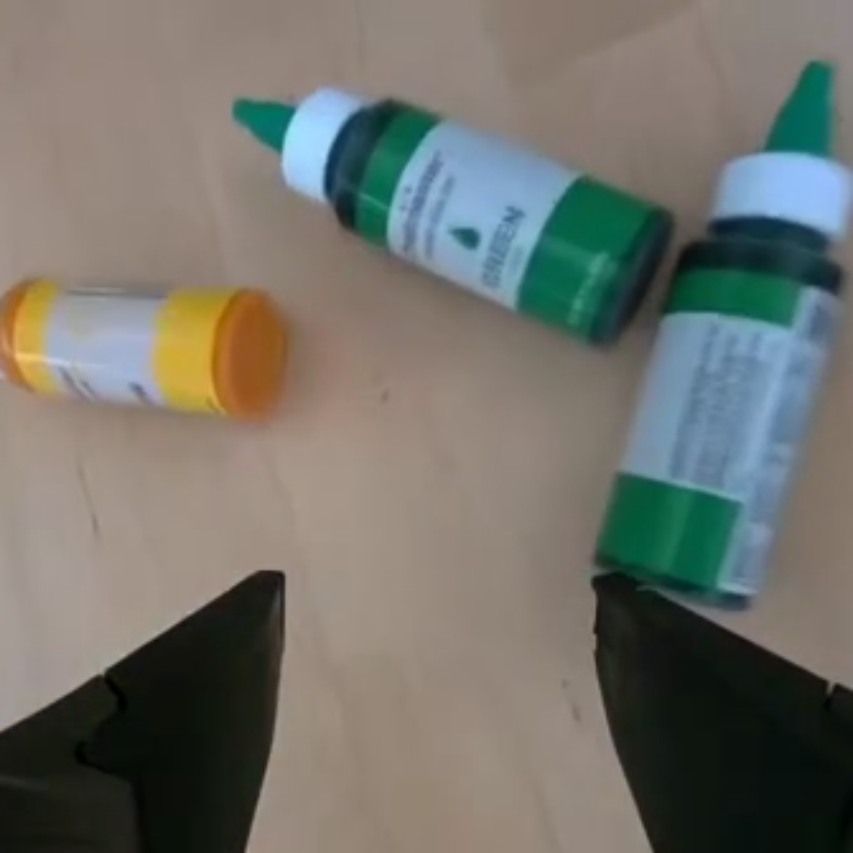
[request] Passing an item from the spot of the yellow food-colouring bottle at pixel (184, 347) to the spot of the white cap at pixel (332, 105), which image direction does it move: left or right?
[reply] right
[request] Treated as a south-up map, would the white cap at pixel (332, 105) lie to the north of the yellow food-colouring bottle at pixel (184, 347)?
[reply] no
[request] If the yellow food-colouring bottle at pixel (184, 347) were pushed straight toward the white cap at pixel (332, 105), which way would it move from the camera's view, right or left?
[reply] right
